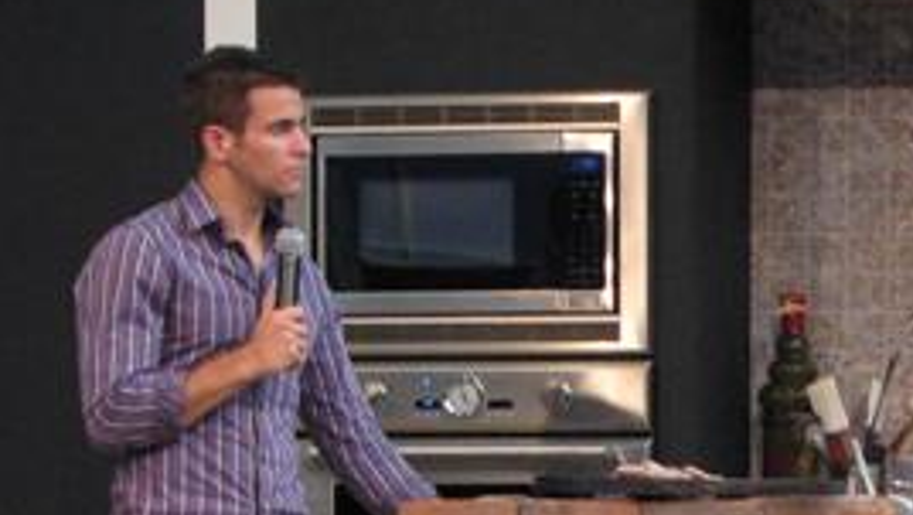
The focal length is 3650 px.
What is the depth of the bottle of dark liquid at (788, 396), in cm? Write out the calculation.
Endpoints: (788, 291), (788, 479)
Real size ~ 36.8 cm
Size in pixels = 479 - 291 = 188 px
Distance = focal length * real size / size in pixels = 3650 * 36.8 / 188 = 714.5 cm
